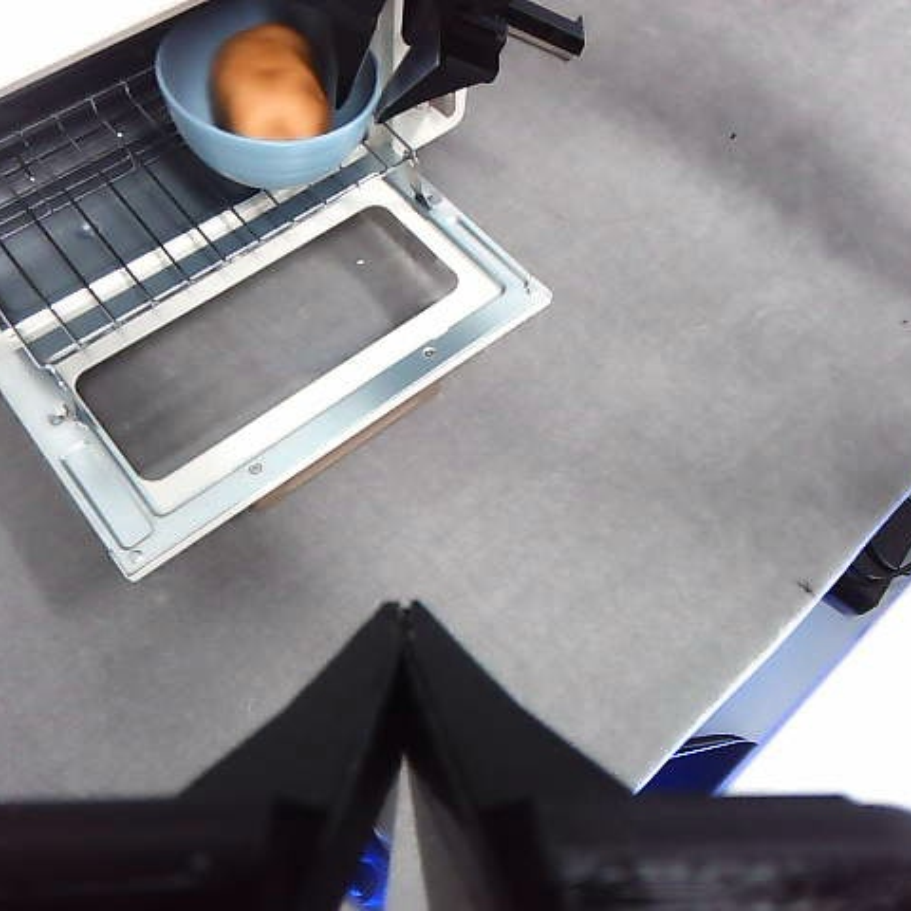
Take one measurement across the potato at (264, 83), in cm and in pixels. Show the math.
Physical size ≈ 5.8 cm
Edge pixels: (214, 89), (317, 77)
Size in pixels = √((317 - 214)² + (89 - 77)²) = 104 px
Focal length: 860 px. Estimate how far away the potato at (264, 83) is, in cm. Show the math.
Distance = focal length × physical size / size in pixels = 860 × 5.8 / 104 = 48.0 cm
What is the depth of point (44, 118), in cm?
55.6
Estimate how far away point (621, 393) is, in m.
0.540
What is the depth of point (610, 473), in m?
0.515
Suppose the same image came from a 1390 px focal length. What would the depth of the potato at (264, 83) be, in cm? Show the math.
Distance = focal length × physical size / size in pixels = 1390 × 5.8 / 104 = 77.5 cm
